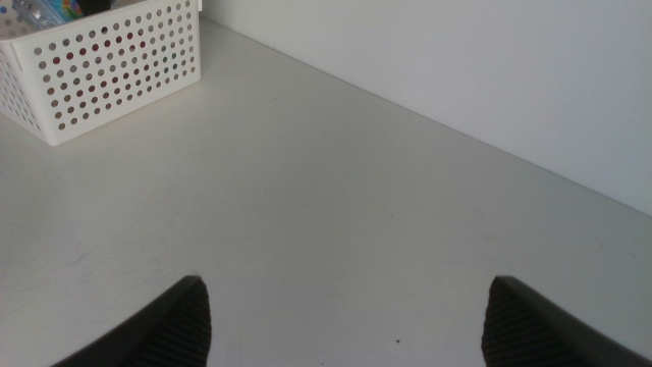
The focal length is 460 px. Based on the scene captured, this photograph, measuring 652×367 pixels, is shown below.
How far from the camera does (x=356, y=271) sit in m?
0.46

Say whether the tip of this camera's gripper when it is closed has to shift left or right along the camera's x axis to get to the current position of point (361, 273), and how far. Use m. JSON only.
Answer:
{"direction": "right", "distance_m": 0.028}

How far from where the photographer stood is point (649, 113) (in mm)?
502

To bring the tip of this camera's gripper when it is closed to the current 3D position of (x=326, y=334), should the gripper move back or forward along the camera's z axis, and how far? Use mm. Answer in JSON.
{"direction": "forward", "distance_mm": 284}

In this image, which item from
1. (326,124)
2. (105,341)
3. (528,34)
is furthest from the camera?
(326,124)

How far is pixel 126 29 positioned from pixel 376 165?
34.6 cm

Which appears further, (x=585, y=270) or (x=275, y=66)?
(x=275, y=66)

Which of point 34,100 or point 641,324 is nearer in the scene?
point 641,324

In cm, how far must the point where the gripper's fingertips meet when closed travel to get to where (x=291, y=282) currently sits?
33.2

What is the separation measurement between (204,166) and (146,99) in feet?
0.53

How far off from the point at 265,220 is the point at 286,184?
0.07 meters

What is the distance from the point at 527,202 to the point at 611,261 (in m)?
0.11

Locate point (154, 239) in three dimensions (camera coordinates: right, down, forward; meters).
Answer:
(-0.174, 0.057, 0.469)

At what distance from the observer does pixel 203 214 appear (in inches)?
19.71

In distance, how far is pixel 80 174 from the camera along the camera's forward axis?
1.746 ft

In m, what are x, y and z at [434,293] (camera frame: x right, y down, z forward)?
(0.104, 0.106, 0.444)

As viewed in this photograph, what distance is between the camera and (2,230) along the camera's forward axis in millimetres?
461

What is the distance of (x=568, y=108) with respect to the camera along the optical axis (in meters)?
0.55

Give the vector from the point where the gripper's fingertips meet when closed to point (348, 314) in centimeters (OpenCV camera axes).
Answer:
(1.4, 8.8, 30.0)

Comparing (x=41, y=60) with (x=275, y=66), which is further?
(x=275, y=66)

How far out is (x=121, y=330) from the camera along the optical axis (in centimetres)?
8.7

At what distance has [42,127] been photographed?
53.6 centimetres

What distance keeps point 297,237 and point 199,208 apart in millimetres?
116

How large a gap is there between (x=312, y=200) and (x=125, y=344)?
450 mm

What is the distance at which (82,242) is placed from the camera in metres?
0.46

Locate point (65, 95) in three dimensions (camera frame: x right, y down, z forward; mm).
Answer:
(-299, -101, 533)

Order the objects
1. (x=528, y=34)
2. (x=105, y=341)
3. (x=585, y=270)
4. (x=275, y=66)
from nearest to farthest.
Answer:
(x=105, y=341)
(x=585, y=270)
(x=528, y=34)
(x=275, y=66)
